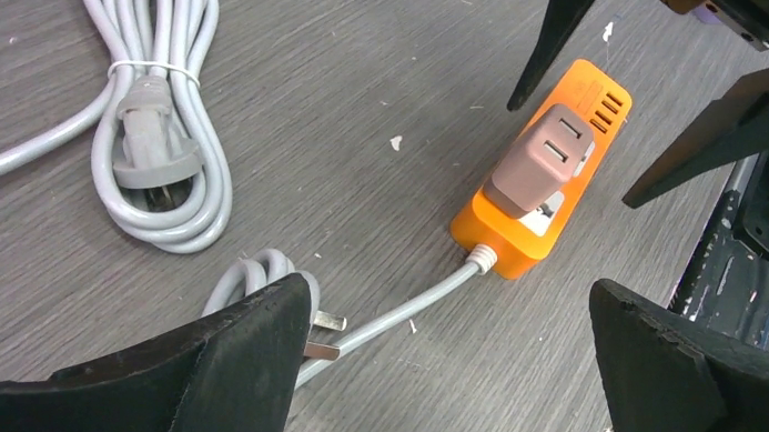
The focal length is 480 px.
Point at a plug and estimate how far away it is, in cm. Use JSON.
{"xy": [158, 161], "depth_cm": 18.6}
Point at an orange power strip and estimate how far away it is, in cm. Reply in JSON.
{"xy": [520, 239], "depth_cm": 24.2}
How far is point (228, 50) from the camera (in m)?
0.26
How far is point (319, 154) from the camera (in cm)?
25.5
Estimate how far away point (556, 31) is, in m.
0.19
